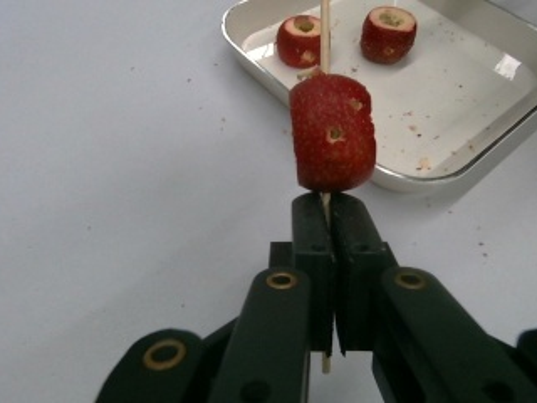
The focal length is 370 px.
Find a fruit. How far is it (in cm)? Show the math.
Position in the image: (329, 99)
Edges: (328, 75), (339, 190)
Apparent size = √((339 − 328)² + (190 − 75)²) = 116 px
True size ≈ 2.9 cm
Distance = focal length × true size ÷ apparent size = 370 × 2.9 ÷ 116 = 9.2 cm
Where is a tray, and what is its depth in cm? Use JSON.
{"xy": [465, 96], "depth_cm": 19.5}
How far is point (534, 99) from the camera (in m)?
0.196
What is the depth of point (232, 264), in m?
0.140
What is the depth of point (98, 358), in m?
0.120
